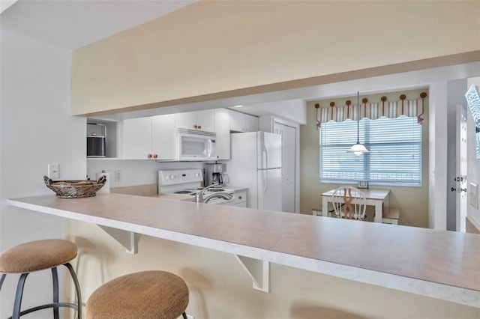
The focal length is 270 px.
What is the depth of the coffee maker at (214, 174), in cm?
395.3
